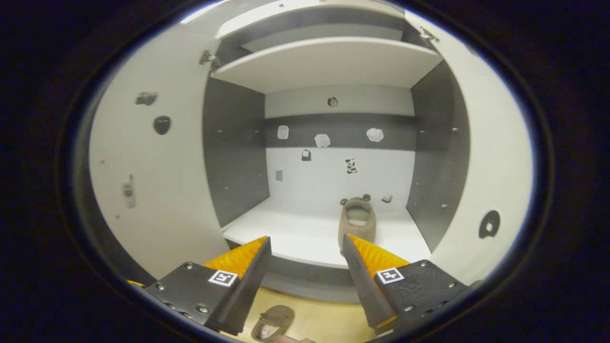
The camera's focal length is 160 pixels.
Which is at less depth: the spot at (303, 111) or the spot at (206, 87)?
a) the spot at (206, 87) b) the spot at (303, 111)
a
Who's closer to the camera, the spot at (411, 203) or the spot at (429, 171)?
a) the spot at (411, 203) b) the spot at (429, 171)
b
Find the distance between the spot at (328, 199) and the camera.
a) 15 centimetres b) 23 centimetres c) 52 centimetres d) 34 centimetres
c
Along the viewing direction, how far away is the spot at (248, 152)?
a) 199 centimetres b) 44 centimetres c) 121 centimetres d) 73 centimetres
b
Compute the depth of the spot at (209, 144) in camera coordinates.
a) 47 centimetres b) 29 centimetres
b
